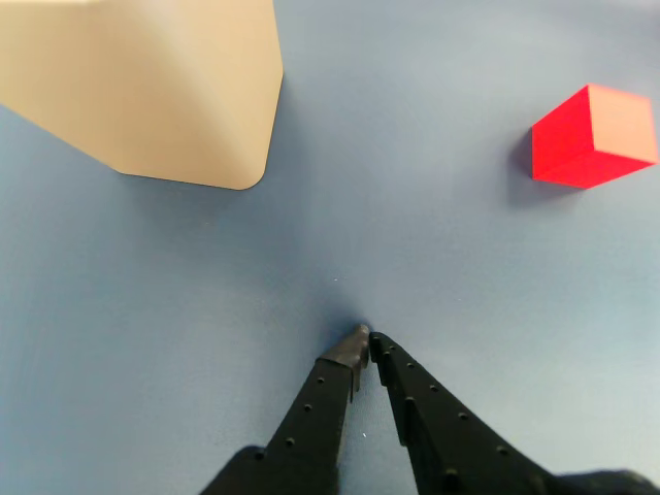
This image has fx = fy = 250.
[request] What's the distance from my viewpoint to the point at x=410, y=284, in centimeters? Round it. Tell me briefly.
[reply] 14 centimeters.
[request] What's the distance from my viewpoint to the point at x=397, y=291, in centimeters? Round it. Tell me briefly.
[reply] 14 centimeters.
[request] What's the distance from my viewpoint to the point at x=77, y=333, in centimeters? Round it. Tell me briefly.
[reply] 14 centimeters.
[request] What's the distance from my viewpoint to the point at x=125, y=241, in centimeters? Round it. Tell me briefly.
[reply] 14 centimeters.
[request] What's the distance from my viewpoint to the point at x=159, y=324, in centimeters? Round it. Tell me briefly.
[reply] 14 centimeters.
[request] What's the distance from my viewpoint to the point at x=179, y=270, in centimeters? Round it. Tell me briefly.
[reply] 14 centimeters.
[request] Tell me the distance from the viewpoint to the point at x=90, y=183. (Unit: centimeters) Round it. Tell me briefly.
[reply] Its depth is about 15 centimeters.
